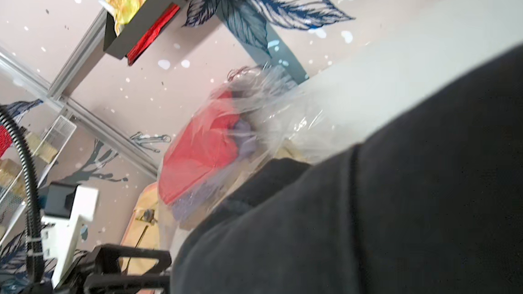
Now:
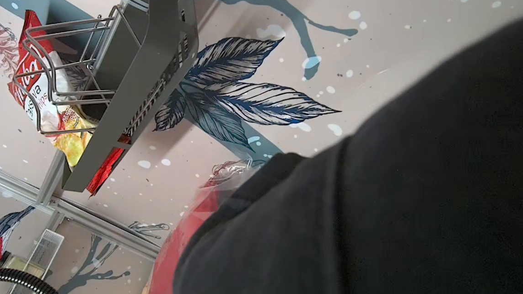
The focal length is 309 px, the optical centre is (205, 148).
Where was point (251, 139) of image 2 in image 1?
[271, 43]
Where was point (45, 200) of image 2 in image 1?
[56, 95]
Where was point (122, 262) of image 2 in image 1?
[121, 169]
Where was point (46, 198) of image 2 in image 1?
[57, 93]
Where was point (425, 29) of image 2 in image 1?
out of view
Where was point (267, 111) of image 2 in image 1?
[292, 14]
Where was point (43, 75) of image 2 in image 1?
out of view
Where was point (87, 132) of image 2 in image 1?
out of view
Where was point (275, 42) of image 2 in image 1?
out of view
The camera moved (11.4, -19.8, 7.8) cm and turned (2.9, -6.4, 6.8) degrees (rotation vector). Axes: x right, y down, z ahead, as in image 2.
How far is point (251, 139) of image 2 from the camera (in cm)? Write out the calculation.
In image 1: (271, 43)
Lens distortion: small, but non-square pixels can throw off triangulation
Depth by eye: about 64.2 cm
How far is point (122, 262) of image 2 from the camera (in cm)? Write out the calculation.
In image 1: (121, 169)
Lens distortion: small, but non-square pixels can throw off triangulation
Depth by eye: about 100.5 cm
